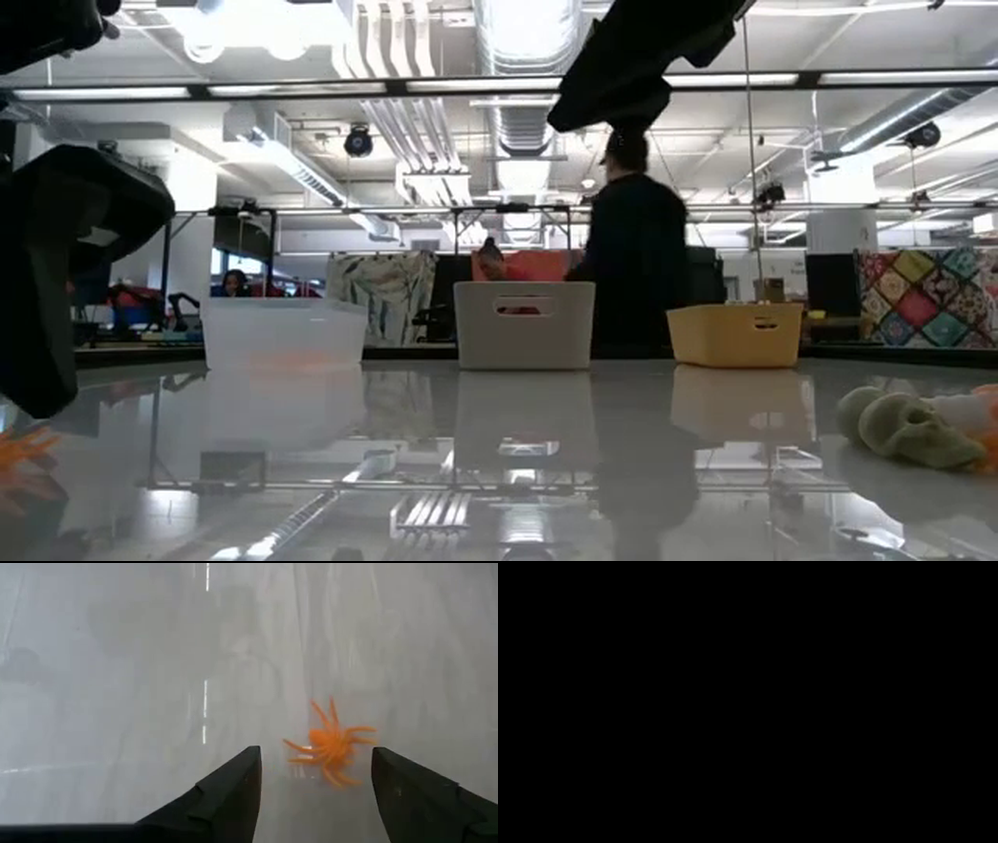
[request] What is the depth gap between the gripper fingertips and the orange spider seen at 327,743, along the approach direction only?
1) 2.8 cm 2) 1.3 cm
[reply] 2
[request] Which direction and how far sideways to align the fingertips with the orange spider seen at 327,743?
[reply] right by 0.5 cm
